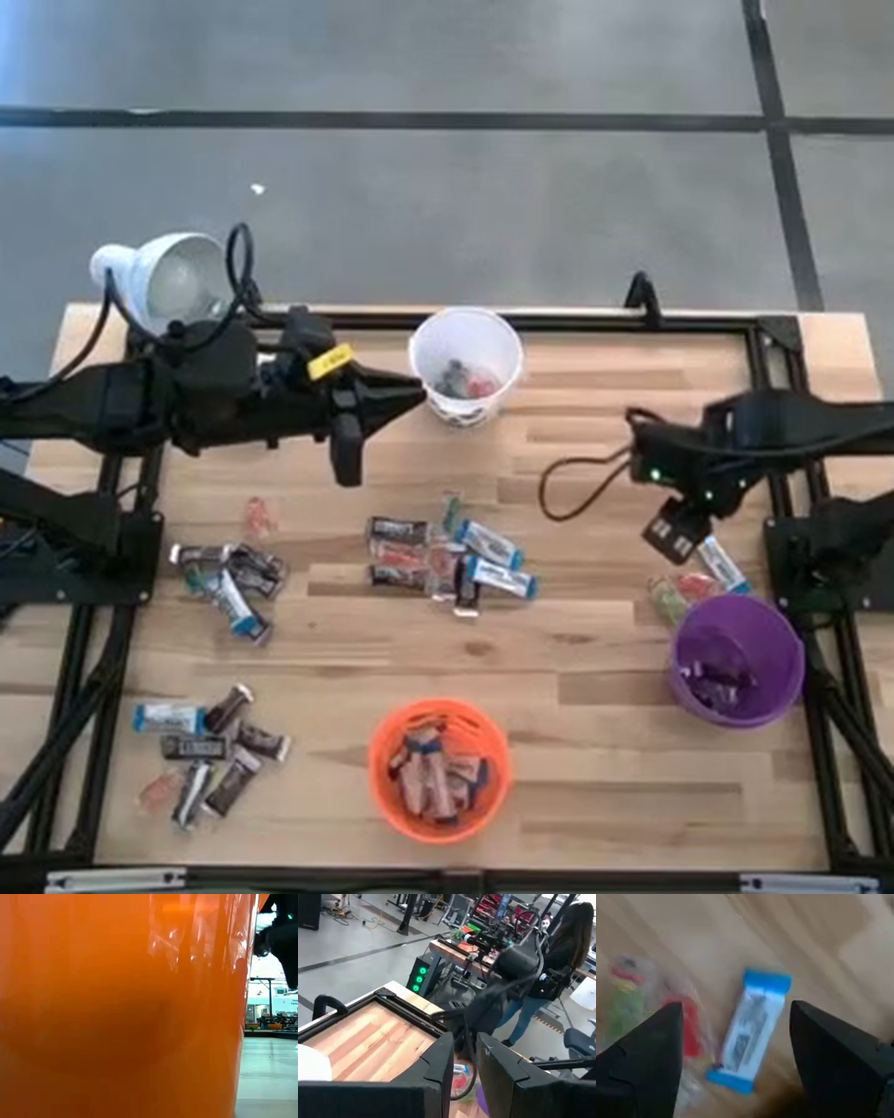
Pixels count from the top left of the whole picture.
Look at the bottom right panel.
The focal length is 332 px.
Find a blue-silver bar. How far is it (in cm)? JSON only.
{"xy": [750, 1028], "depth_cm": 22.9}
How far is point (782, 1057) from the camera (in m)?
0.250
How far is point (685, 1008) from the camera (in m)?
0.235
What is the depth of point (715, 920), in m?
0.218
